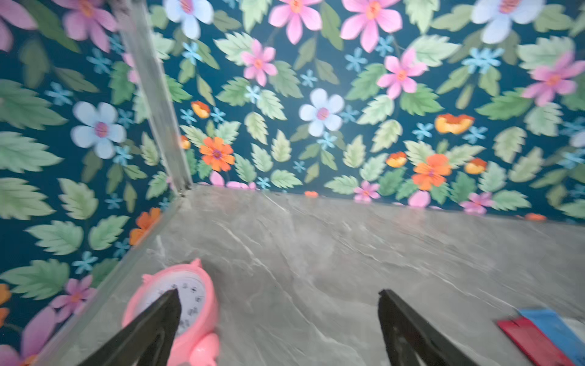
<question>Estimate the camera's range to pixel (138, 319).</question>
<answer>8 cm</answer>
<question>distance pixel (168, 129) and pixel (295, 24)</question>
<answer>35 cm</answer>
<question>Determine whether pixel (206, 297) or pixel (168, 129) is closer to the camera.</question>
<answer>Pixel (206, 297)</answer>
